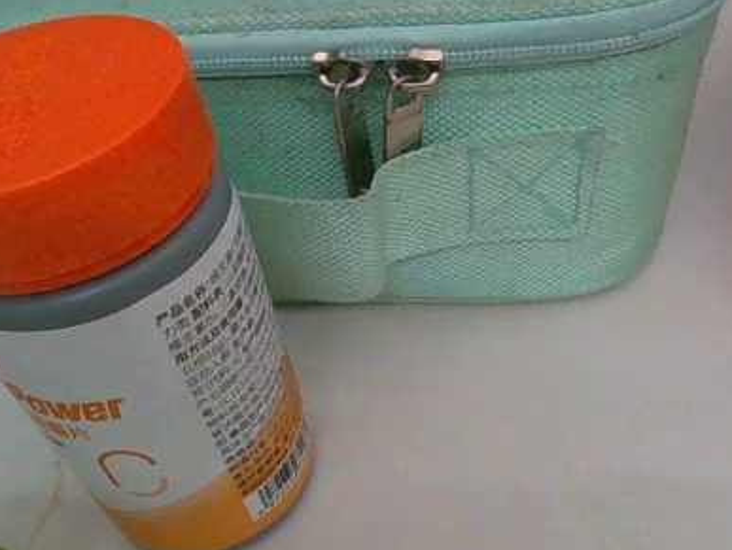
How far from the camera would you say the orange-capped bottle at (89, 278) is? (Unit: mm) The orange-capped bottle at (89, 278) sits about 109 mm away.
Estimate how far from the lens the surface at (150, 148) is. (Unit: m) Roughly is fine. That's 0.10 m.
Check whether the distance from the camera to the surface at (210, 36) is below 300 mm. yes
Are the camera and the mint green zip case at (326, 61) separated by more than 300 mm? no
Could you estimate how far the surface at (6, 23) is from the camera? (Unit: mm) 182 mm or so.
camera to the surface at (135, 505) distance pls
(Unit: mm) 148 mm from the camera.
